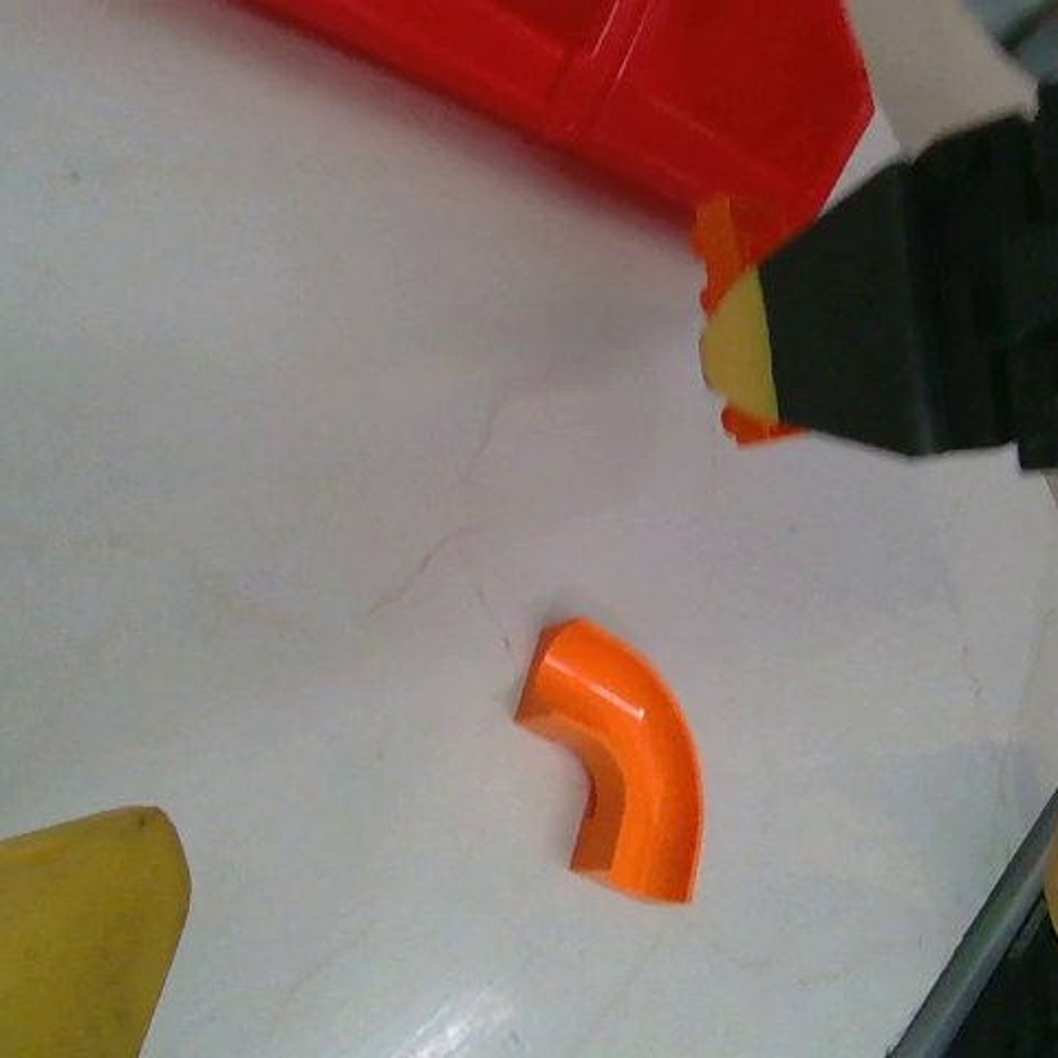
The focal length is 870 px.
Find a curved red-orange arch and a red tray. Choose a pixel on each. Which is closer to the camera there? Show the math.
Curved red-orange arch: pixel (596, 699), depth: about 25.2 cm
Red tray: pixel (691, 122), depth: about 31.8 cm
Compare the depths: 25.2 < 31.8
Answer: curved red-orange arch
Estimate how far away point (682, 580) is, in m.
0.31
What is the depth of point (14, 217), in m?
0.20
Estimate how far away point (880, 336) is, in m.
0.17
